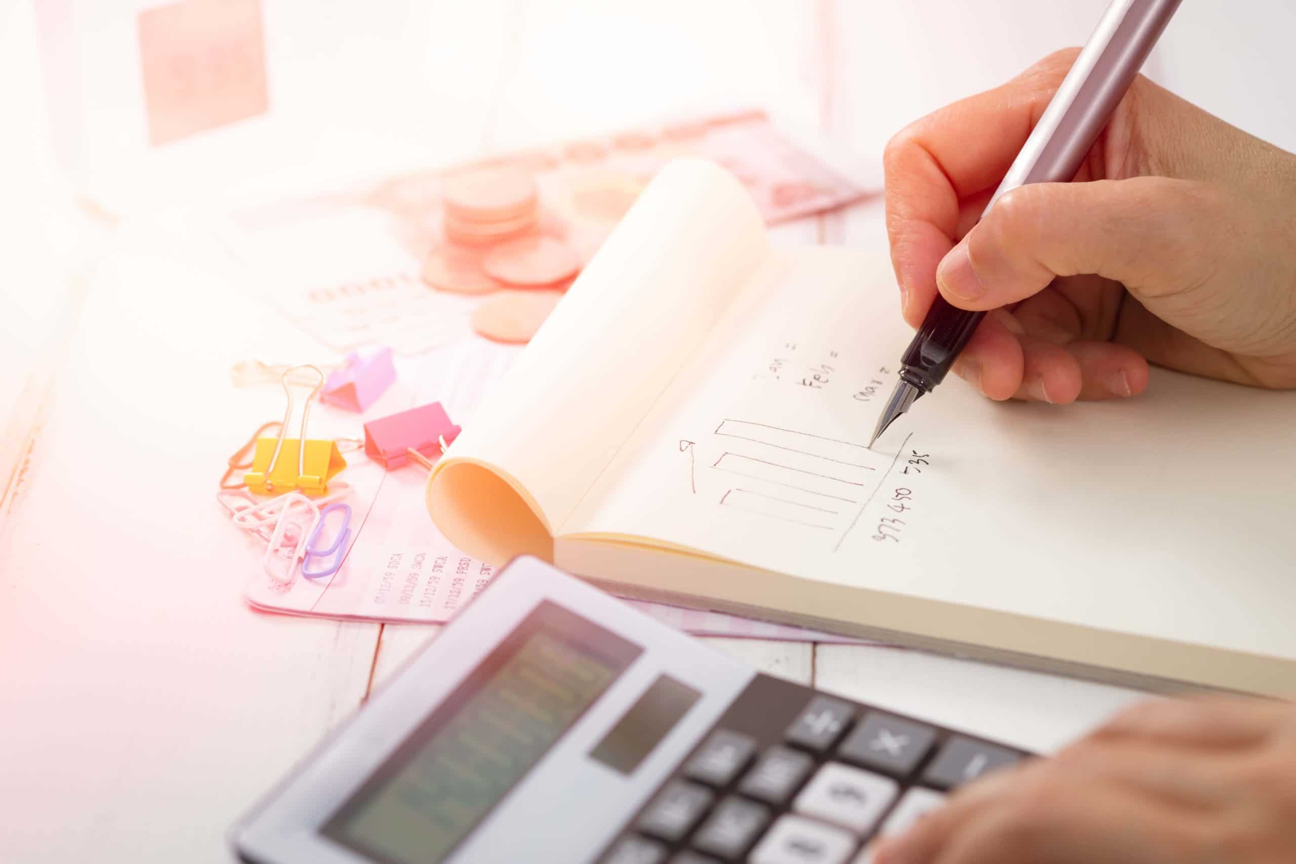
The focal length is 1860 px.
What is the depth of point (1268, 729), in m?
0.26
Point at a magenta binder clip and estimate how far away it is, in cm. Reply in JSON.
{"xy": [410, 436], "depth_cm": 39.4}
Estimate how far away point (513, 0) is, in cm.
60.3
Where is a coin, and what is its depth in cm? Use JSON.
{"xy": [531, 260], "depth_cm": 45.9}
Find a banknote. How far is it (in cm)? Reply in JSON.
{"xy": [579, 205], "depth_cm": 48.5}
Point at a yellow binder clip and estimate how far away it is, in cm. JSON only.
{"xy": [294, 454], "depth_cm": 38.9}
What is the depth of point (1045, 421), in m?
0.39
